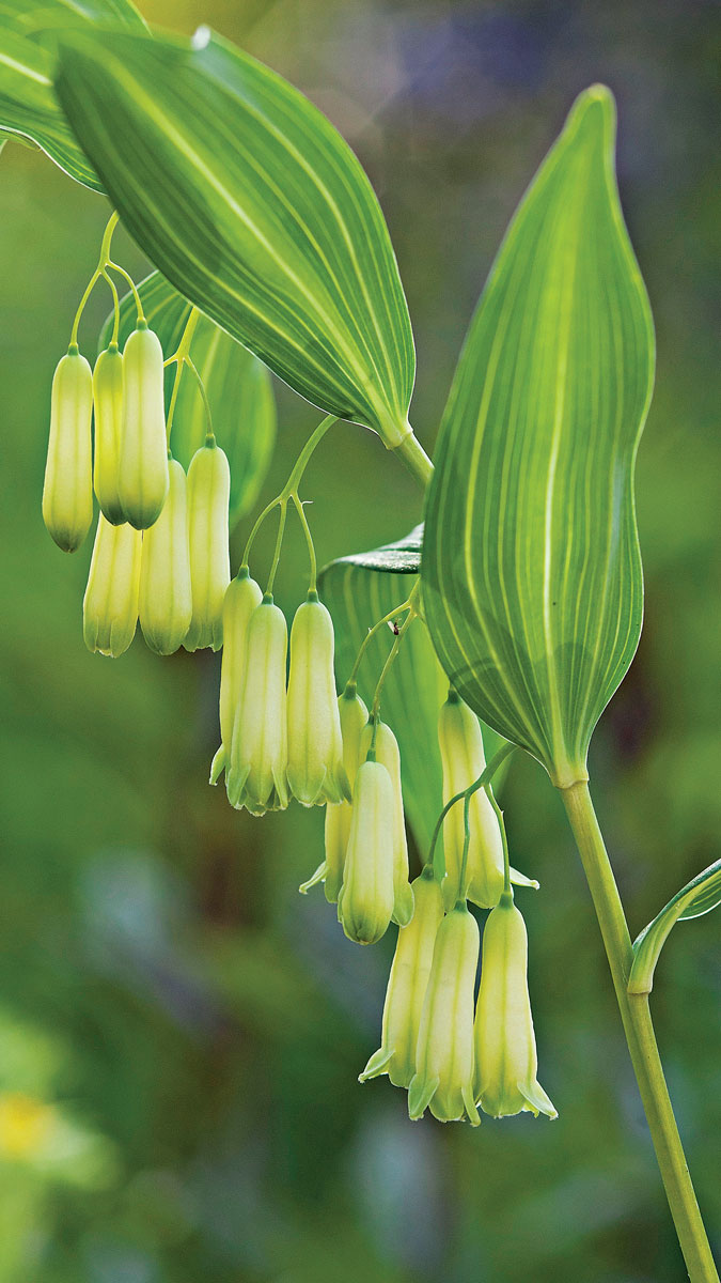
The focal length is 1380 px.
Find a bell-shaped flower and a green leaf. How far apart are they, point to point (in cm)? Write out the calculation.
Bell-shaped flower: at (505, 1020), depth ≈ 15.8 cm
Green leaf: at (546, 461), depth ≈ 13.8 cm
Gap in the image plane ≈ 6.2 cm
Depth gap = 15.8 − 13.8 = 2.0 cm
Distance = √(gap in the image plane² + depth gap²) = √(6.2² + 2.0²) = 6.5 cm
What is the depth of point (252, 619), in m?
0.17
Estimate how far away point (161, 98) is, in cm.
13.1
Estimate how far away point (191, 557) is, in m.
0.17
